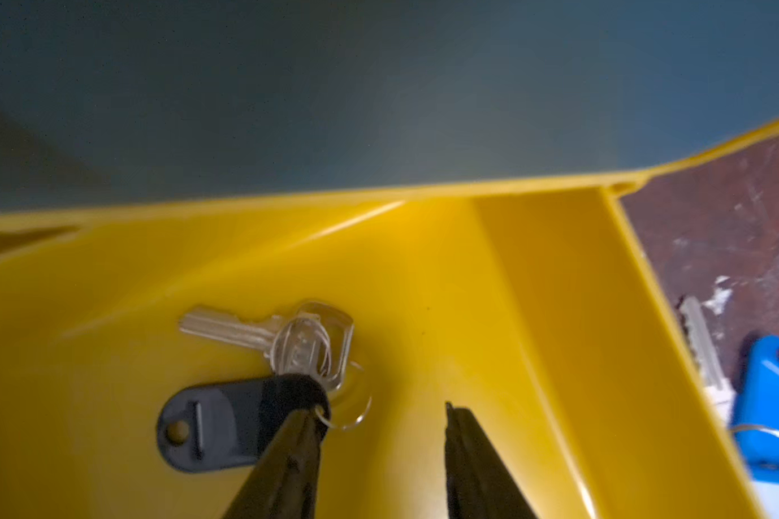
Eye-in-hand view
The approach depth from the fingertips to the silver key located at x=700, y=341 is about 45 mm.
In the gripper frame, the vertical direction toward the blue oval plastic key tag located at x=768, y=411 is down.
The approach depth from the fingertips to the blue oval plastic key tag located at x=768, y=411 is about 28 mm.
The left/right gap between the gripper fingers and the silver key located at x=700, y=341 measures 121 mm right.
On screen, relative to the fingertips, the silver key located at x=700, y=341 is higher.
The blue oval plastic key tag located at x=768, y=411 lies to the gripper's right.
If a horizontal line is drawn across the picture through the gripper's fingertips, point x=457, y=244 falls above it.
